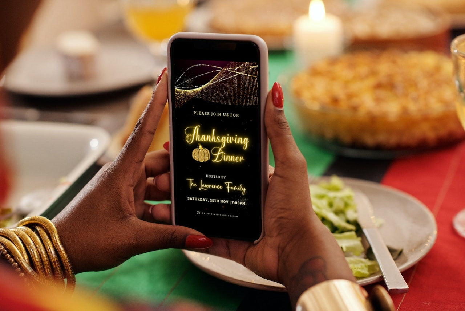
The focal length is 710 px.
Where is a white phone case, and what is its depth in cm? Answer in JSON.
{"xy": [262, 97], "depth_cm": 56.3}
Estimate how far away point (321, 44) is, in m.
1.205
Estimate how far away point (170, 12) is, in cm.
119.0
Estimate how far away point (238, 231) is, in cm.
59.6
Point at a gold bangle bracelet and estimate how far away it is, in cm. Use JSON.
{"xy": [57, 246], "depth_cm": 58.0}
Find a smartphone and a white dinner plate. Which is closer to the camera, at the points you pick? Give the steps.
Smartphone: pixel (217, 133), depth ≈ 58.1 cm
White dinner plate: pixel (395, 233), depth ≈ 67.0 cm
Compare the depths: 58.1 < 67.0
Closer: smartphone
